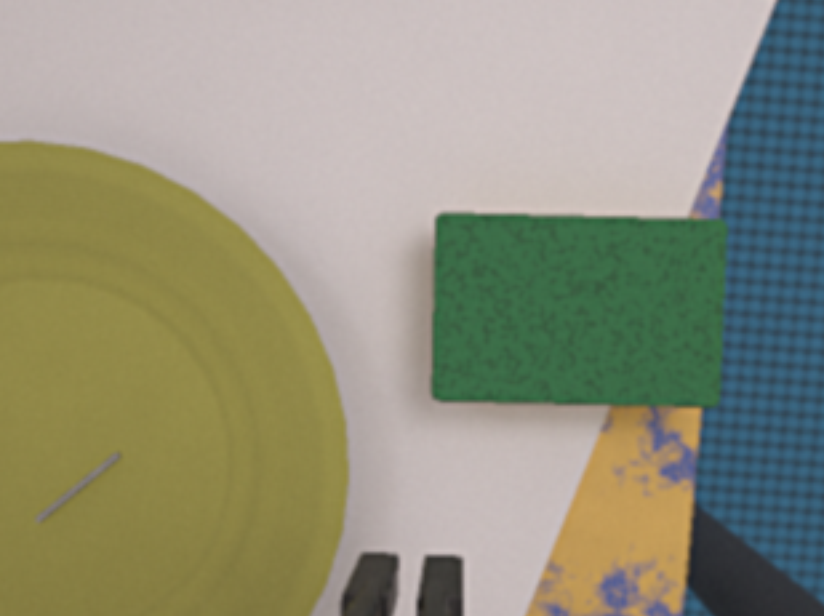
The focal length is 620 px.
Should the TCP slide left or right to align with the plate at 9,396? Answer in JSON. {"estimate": "left"}
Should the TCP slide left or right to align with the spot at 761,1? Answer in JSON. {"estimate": "right"}
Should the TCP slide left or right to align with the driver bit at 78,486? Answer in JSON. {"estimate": "left"}
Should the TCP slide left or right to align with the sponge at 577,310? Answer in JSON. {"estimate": "right"}
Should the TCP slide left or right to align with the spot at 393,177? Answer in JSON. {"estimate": "left"}
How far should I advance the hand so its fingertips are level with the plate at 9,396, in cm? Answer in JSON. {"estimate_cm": 10.5}
